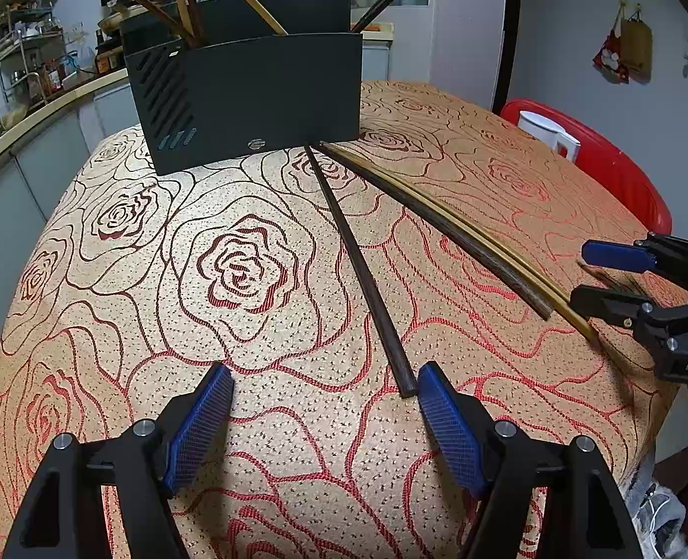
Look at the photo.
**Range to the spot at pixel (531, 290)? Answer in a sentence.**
The camera is separated from the spot at pixel (531, 290) by 15.2 cm.

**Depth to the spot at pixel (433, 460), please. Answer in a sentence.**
Measured from the camera, the spot at pixel (433, 460) is 9.9 cm away.

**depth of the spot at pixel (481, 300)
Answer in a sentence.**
The distance from the camera to the spot at pixel (481, 300) is 15.3 cm.

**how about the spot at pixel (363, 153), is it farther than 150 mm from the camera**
yep

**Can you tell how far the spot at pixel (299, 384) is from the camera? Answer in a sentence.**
In camera coordinates, the spot at pixel (299, 384) has a depth of 12.0 cm.

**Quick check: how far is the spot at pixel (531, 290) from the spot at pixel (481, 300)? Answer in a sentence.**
The spot at pixel (481, 300) lies at a distance from the spot at pixel (531, 290) of about 3.4 cm.

